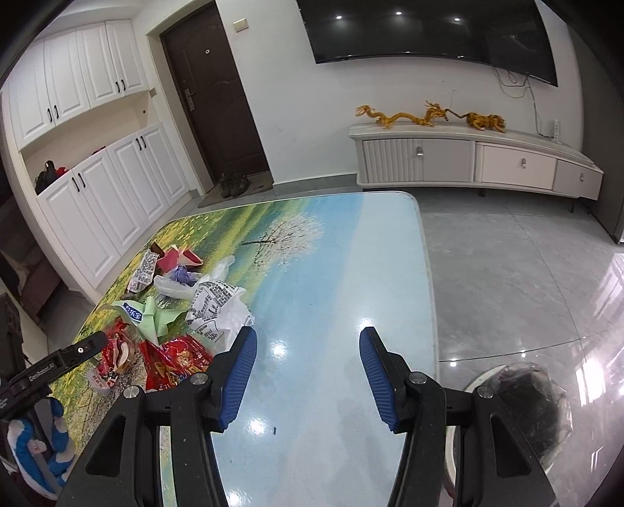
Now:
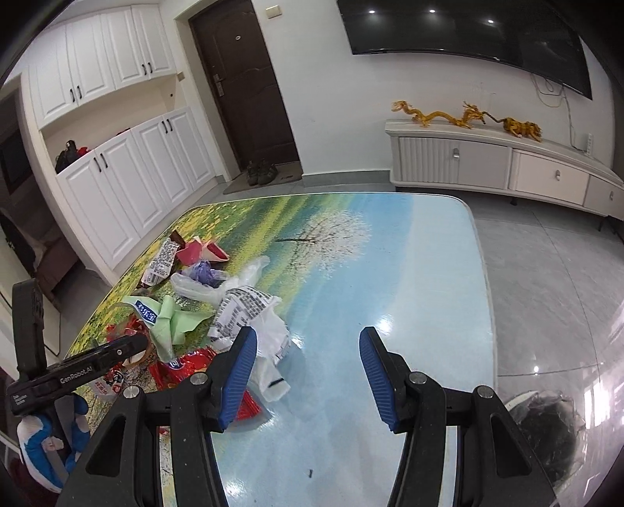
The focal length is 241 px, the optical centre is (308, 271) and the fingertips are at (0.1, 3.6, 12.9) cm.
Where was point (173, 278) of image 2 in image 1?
[155, 280]
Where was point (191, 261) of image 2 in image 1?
[170, 267]
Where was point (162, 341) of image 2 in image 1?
[148, 335]
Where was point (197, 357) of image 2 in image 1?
[179, 342]
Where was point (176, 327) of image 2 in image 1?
[159, 322]
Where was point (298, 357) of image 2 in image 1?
[261, 336]
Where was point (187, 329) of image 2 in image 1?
[168, 321]
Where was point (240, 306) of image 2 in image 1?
[210, 295]
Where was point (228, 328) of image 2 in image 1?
[201, 313]
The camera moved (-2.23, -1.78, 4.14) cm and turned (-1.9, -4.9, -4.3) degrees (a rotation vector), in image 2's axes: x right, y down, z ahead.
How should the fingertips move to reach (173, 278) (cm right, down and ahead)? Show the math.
Same point in image 1: (155, 280)
Lens distortion: too large to triangulate
Depth by eye ≈ 21.9 cm
Right of the camera ≈ -13.8 cm
Down from the camera ≈ 0.6 cm
From the fingertips = (right, down, depth) - fingertips = (-13.8, 0.6, 21.9) - (0.1, 3.6, 12.9) = (-13.9, -3.0, 9.0) cm
Between the fingers? no
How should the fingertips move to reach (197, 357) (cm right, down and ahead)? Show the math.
Same point in image 1: (179, 342)
Lens distortion: significant, but it mostly cancels in the depth
Without the rotation = (179, 342) rotated by (1.9, 4.9, 4.3) degrees = (201, 322)
Disparity in y = 322 - 357 = -35 px
Pixels from centre = 322 - 271 = 51 px
Depth = (focal length × move down - pixels from centre × move ahead) / disparity = (241 × (-1.78) - 51 × 4.14) / (-35) = (-428.98 - 211.14) / (-35) = -640.12 / (-35) = 18.3 cm
Right of the camera ≈ -9.5 cm
Down from the camera ≈ 7.4 cm
From the fingertips = (right, down, depth) - fingertips = (-9.5, 7.4, 18.3) - (0.1, 3.6, 12.9) = (-9.6, 3.8, 5.4) cm
Between the fingers? no
